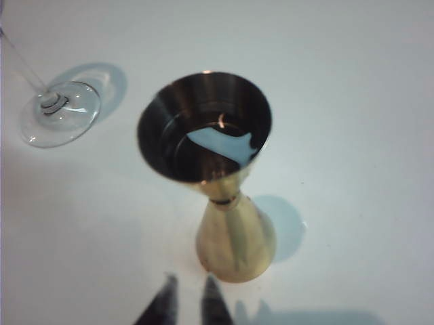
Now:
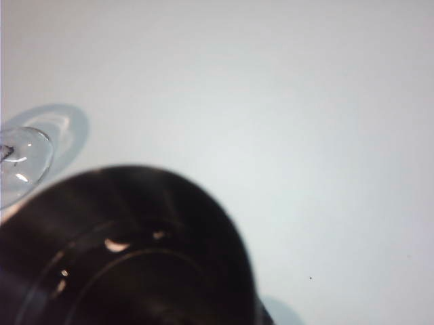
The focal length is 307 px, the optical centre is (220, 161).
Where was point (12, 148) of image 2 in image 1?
[68, 98]
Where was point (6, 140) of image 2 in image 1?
[62, 91]
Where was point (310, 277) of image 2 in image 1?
[302, 182]
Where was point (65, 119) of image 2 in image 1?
[106, 75]
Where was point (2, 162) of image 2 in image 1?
[61, 109]
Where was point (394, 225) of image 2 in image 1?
[367, 147]
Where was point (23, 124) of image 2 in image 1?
[70, 79]
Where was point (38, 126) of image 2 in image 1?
[84, 81]
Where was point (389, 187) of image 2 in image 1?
[366, 120]
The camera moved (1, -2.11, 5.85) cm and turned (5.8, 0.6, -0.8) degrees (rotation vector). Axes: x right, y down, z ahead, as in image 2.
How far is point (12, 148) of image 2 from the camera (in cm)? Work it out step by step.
In image 1: (68, 98)
Lens distortion: small
Corrected for the turn = (68, 98) rotated by (-5.8, -0.6, 0.8) degrees = (67, 127)
Shift in x = 67 - 12 = 55 px
Pixels from centre = 67 - 220 = -153 px
Depth = (focal length * move right - pixels from centre * move ahead) / shift = (307 * 1 - (-153) * 5.85) / 55 = (307 - (-895.05)) / 55 = 1202.05 / 55 = 21.9 cm
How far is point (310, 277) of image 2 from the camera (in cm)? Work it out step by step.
In image 1: (302, 182)
Lens distortion: small
Corrected for the turn = (302, 182) rotated by (-5.8, -0.6, 0.8) degrees = (299, 215)
Shift in y = 215 - 277 = -62 px
Pixels from centre = 215 - 161 = 54 px
Depth = (focal length * move down - pixels from centre * move ahead) / shift = (307 * (-2.11) - 54 * 5.85) / (-62) = (-647.77 - 315.9) / (-62) = -963.67 / (-62) = 15.5 cm
